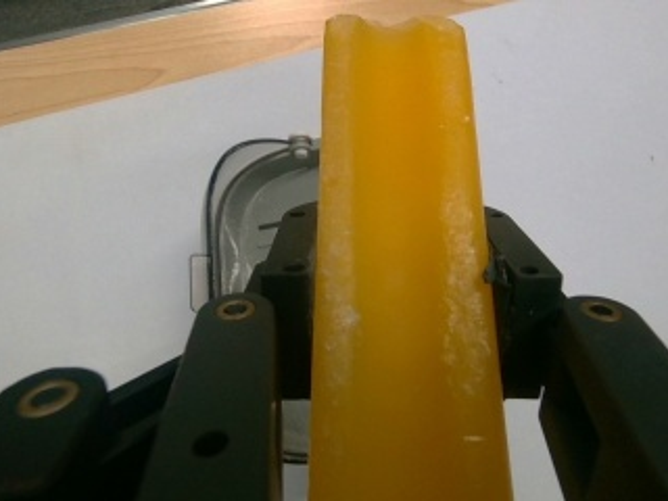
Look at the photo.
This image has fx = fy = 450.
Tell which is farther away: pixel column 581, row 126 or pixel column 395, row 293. Pixel column 581, row 126.
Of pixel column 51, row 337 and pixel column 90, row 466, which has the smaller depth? Pixel column 90, row 466.
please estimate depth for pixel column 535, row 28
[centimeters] 28.1cm.
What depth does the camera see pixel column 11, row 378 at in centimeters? 20.3cm.
